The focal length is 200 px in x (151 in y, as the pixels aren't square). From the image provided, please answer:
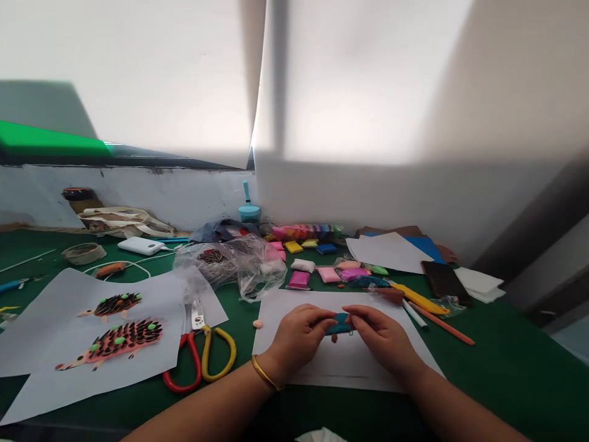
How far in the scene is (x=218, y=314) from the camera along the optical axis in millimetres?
413

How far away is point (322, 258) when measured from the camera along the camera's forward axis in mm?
623

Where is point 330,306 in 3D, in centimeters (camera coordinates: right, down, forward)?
(8.1, 26.0, 44.8)

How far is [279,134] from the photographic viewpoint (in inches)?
22.54

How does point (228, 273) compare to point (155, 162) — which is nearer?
point (228, 273)

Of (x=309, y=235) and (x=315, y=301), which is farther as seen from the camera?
(x=309, y=235)

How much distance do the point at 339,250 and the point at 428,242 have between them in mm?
333

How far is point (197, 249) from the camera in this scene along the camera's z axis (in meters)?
0.48

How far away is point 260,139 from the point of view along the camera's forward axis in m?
0.58

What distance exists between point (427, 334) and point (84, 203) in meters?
1.17

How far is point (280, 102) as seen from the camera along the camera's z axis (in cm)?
53.1

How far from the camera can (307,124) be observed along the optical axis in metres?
0.55

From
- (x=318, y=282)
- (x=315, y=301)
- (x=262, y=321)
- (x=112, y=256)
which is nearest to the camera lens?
(x=262, y=321)

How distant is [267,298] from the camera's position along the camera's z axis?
1.501 feet

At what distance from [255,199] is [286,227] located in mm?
178

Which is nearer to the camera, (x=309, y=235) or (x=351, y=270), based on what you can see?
(x=351, y=270)

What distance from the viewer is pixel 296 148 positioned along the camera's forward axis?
59.0cm

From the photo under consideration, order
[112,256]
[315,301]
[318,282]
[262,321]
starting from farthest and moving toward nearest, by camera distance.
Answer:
[112,256] > [318,282] > [315,301] > [262,321]

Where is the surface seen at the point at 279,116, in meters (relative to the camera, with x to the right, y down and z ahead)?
(-0.043, -0.383, 0.547)

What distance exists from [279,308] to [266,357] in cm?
15.8

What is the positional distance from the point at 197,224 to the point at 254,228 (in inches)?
12.62

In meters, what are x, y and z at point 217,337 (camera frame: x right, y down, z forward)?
(-0.150, 0.299, 0.364)

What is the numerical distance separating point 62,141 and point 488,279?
1.35m
